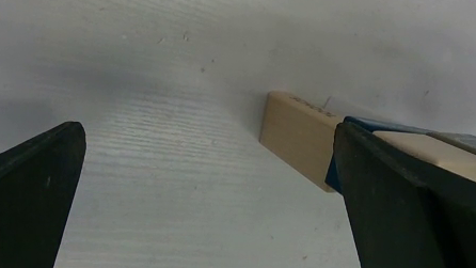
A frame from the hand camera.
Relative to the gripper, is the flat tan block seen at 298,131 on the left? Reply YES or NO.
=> NO
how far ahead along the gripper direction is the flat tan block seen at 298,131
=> 1.5 in
